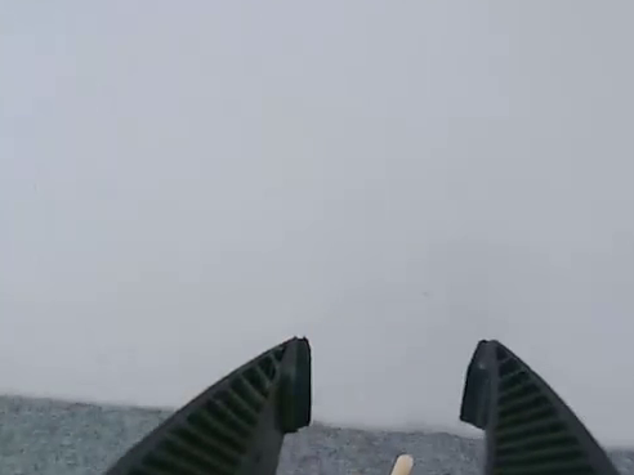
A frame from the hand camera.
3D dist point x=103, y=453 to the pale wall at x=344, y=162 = 10.7in
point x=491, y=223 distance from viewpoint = 15.3in
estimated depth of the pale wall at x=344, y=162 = 14.7in
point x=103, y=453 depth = 17.0in
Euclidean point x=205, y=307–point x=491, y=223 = 8.6in
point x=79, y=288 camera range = 17.4in
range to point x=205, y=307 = 17.4in
